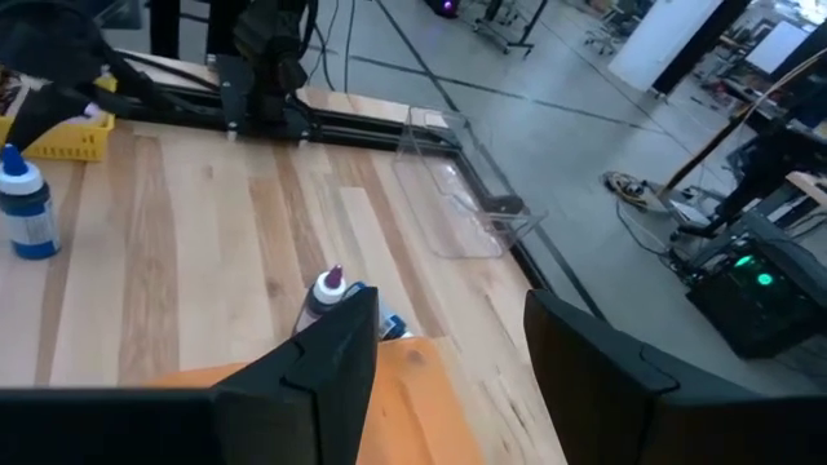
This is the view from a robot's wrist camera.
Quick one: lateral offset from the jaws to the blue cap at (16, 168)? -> left: 13.0 in
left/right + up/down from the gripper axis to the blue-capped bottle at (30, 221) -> left: 13.4 in and down: 2.3 in
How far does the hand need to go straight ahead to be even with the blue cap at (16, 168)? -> 9.2 in
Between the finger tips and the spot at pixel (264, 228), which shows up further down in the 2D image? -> the finger tips
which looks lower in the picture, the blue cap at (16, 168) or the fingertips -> the fingertips
